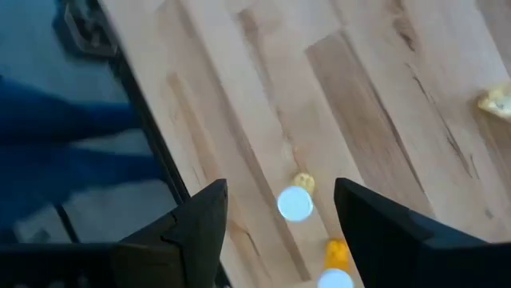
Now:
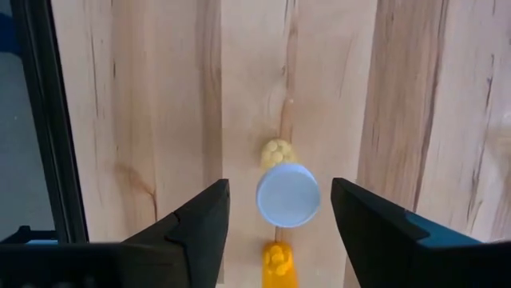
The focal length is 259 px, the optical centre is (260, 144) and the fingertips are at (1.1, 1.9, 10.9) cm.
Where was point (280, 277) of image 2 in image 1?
[342, 261]
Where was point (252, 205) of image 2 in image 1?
[305, 219]
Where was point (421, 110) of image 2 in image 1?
[384, 127]
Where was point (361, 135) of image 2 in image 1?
[349, 152]
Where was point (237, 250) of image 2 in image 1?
[310, 254]
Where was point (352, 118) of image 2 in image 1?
[337, 144]
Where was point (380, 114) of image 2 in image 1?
[355, 135]
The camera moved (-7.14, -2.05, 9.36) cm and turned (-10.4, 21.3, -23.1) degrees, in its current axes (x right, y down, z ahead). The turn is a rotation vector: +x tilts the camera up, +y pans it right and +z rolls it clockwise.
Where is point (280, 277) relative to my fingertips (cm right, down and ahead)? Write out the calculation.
Same point in image 1: (342, 261)
Lens distortion: small
Corrected for the turn = (342, 261) rotated by (10.4, -21.3, 23.1) degrees = (204, 210)
Shift in x = 204 − 280 = -76 px
Pixels from centre = 204 − 260 = -56 px
Depth = (focal length × move right − pixels from centre × move ahead) / shift = (259 × (-7.14) − (-56) × 9.36) / (-76) = (-1849.26 − (-524.16)) / (-76) = -1325.1 / (-76) = 17.4 cm
Right of the camera = (x − centre x) × depth / focal length = (280 − 260) × 17.4 / 259 = 1.3 cm
Down from the camera = (y − centre y) × depth / focal length = (277 − 144) × 17.4 / 259 = 8.9 cm
From the fingertips = (right, down, depth) − fingertips = (1.3, 8.9, 17.4) − (1.1, 1.9, 10.9) = (0.2, 7.0, 6.5) cm
Between the fingers? no
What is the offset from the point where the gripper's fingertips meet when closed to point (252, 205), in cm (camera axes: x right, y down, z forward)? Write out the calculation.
Same point in image 1: (305, 219)
Lens distortion: small
Corrected for the turn = (305, 219) rotated by (10.4, -21.3, 23.1) degrees = (186, 164)
Shift in x = 186 − 252 = -66 px
Pixels from centre = 186 − 260 = -74 px
Depth = (focal length × move right − pixels from centre × move ahead) / shift = (259 × (-7.14) − (-74) × 9.36) / (-66) = (-1849.26 − (-692.64)) / (-66) = -1156.62 / (-66) = 17.5 cm
Right of the camera = (x − centre x) × depth / focal length = (252 − 260) × 17.5 / 259 = -0.5 cm
Down from the camera = (y − centre y) × depth / focal length = (205 − 144) × 17.5 / 259 = 4.1 cm
From the fingertips = (right, down, depth) − fingertips = (-0.5, 4.1, 17.5) − (1.1, 1.9, 10.9) = (-1.6, 2.2, 6.6) cm
Between the fingers? no
